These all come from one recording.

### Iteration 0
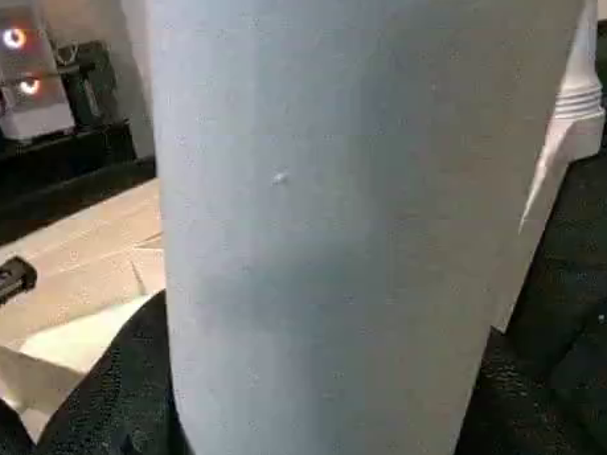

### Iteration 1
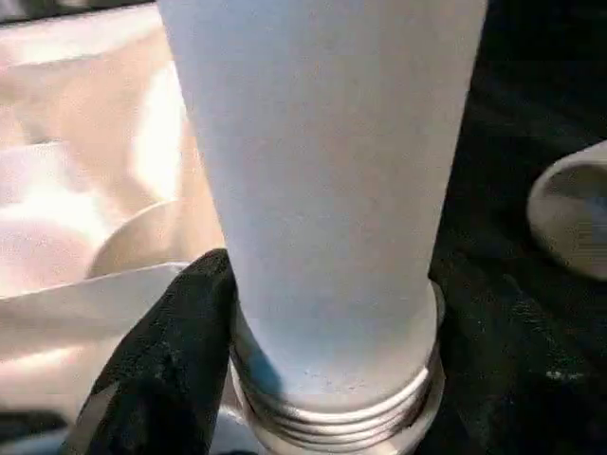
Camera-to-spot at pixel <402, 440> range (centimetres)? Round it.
8
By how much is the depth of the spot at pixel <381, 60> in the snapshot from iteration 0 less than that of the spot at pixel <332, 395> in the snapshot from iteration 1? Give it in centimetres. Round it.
3
